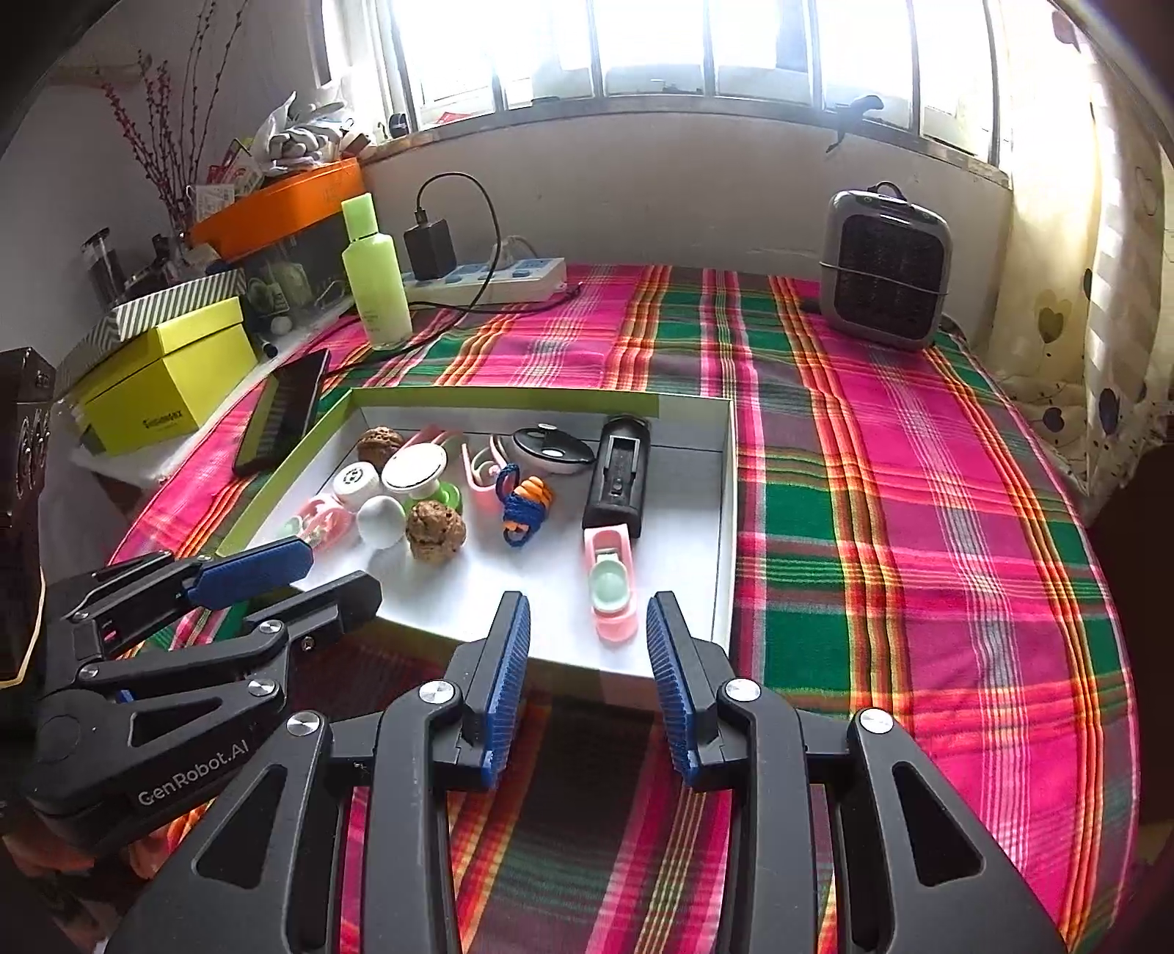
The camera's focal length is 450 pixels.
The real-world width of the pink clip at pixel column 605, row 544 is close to 1.7 centimetres.
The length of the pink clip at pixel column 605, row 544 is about 4.7 centimetres.
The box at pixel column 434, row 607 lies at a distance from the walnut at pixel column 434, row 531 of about 3.5 centimetres.
